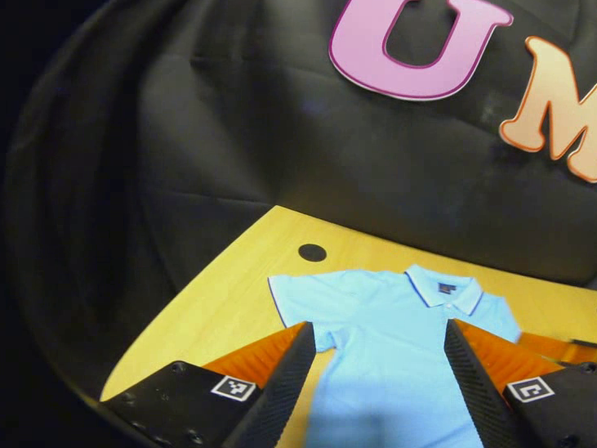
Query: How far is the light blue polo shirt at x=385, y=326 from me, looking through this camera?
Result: It's roughly 32.9 cm from the lens.
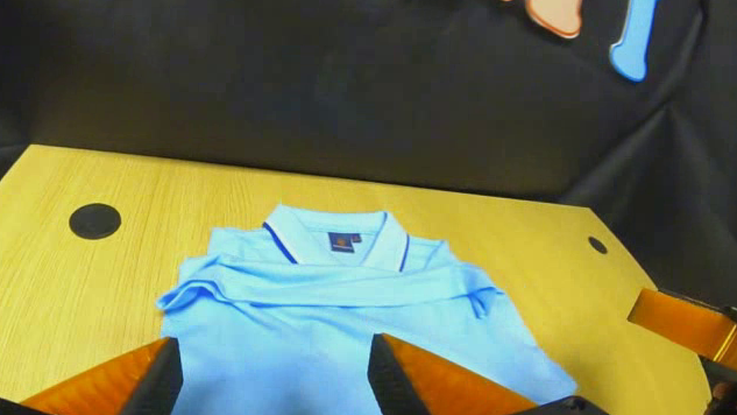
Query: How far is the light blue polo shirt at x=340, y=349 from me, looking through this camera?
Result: It's roughly 28.7 cm from the lens.
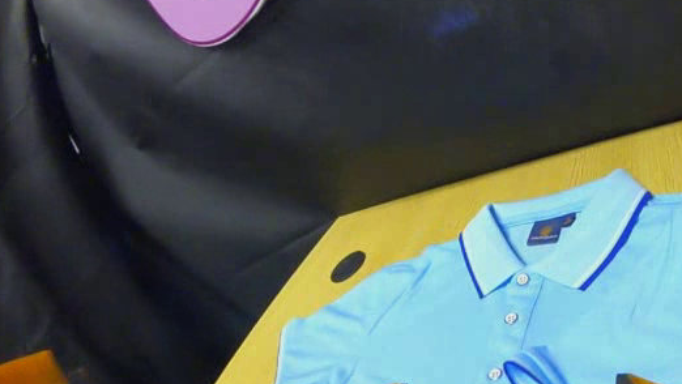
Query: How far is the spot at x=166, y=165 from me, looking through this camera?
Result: It's roughly 62.6 cm from the lens.
